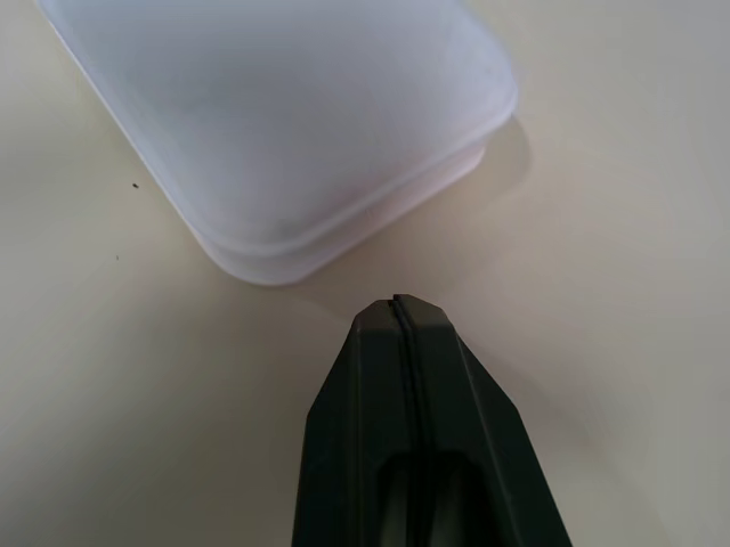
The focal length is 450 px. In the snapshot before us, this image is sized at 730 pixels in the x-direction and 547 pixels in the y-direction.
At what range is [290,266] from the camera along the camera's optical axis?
9.7 cm

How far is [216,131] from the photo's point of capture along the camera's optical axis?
94mm

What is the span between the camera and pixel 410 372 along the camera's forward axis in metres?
0.066

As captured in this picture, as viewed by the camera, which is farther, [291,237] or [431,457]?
[291,237]

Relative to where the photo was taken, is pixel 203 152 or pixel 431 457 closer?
pixel 431 457

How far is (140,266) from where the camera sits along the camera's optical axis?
99 mm

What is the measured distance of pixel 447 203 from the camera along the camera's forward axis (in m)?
0.116

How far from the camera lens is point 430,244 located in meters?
0.112

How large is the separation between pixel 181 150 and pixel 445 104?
0.060m

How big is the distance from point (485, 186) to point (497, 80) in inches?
1.05

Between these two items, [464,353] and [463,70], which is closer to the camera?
[464,353]

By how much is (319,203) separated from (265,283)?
21 millimetres

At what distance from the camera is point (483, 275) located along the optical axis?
112mm

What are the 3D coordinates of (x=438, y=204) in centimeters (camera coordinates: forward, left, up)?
(11.5, -2.0, 1.8)

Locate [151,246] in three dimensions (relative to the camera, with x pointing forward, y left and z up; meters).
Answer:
(0.099, 0.046, 0.006)

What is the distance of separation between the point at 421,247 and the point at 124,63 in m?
0.080

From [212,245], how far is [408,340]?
4.9cm

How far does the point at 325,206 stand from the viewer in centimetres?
9.3

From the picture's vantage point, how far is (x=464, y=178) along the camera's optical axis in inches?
4.71

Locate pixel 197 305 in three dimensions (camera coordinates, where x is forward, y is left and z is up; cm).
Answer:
(9.7, 3.5, -0.7)
